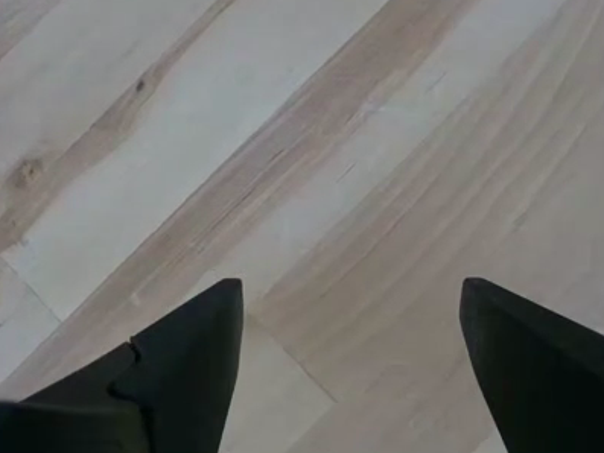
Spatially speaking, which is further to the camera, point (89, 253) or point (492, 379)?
point (89, 253)

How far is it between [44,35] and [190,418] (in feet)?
0.60

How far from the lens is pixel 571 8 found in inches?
7.08

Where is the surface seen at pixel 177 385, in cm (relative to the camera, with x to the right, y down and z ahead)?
(-1.7, 2.2, 6.9)

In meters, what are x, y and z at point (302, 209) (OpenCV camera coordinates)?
(0.000, -0.007, 0.187)

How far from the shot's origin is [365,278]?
18.5cm

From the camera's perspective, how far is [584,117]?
17.9cm

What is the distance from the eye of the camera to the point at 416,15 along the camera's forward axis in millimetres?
184

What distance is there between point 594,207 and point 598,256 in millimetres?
18

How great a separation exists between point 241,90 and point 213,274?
7.1cm

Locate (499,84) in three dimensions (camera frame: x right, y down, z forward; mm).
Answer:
(74, -53, 182)

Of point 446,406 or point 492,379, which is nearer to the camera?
point 492,379

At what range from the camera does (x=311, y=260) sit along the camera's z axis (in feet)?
0.61

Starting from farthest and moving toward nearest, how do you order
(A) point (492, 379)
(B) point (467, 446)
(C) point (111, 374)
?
(B) point (467, 446)
(A) point (492, 379)
(C) point (111, 374)

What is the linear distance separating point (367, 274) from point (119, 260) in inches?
3.77

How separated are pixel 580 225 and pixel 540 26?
0.08 metres

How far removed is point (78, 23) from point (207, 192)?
8.6 cm

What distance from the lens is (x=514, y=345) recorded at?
0.08 metres

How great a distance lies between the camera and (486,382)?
0.09m

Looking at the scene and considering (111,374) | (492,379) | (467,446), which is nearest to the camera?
(111,374)

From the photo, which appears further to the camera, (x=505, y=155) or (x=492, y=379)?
(x=505, y=155)

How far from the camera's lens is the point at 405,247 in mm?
184

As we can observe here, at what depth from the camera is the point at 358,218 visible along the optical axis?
0.608 ft
